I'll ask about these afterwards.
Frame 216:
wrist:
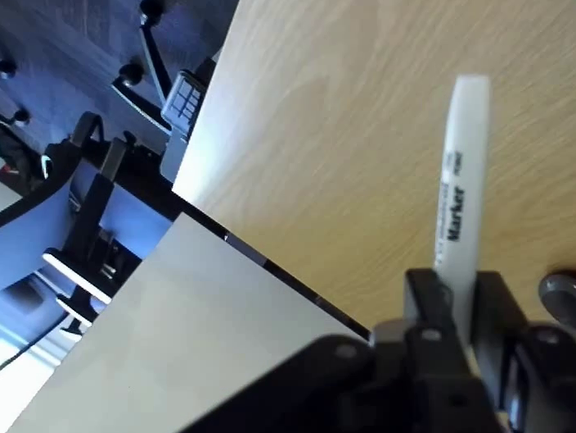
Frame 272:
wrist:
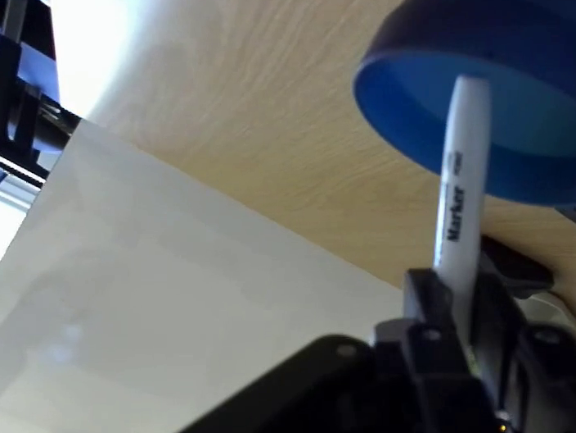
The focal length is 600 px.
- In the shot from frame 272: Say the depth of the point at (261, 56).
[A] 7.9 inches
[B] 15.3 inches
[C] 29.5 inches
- B
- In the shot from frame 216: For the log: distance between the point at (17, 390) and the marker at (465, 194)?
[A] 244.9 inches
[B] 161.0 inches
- B
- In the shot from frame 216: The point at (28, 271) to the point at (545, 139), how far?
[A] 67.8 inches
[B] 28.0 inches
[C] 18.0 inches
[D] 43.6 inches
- A
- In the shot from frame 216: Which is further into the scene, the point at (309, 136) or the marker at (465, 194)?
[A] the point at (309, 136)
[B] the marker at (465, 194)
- A
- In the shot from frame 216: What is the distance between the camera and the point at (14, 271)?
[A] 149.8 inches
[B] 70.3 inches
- B
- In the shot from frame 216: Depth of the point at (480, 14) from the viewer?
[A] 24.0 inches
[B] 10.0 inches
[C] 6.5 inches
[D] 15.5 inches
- D
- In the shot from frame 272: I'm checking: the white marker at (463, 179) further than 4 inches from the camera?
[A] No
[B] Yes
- B
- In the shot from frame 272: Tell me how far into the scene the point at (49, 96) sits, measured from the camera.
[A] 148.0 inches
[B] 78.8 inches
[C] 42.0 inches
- B
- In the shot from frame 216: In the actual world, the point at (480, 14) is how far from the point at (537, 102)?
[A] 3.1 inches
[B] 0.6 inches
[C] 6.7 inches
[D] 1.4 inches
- A
